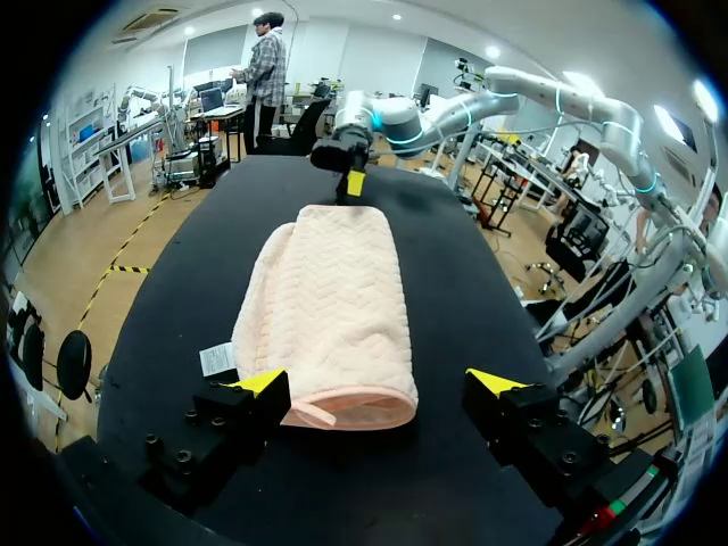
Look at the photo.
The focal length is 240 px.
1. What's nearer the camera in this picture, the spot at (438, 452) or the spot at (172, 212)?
The spot at (438, 452)
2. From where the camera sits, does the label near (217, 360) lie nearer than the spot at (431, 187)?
Yes
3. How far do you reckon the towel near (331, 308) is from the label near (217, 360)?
About 14.8 centimeters
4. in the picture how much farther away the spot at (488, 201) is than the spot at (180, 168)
About 107.1 centimeters
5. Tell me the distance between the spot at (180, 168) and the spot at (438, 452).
About 248.3 centimeters
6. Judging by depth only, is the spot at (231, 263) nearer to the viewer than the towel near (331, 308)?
No
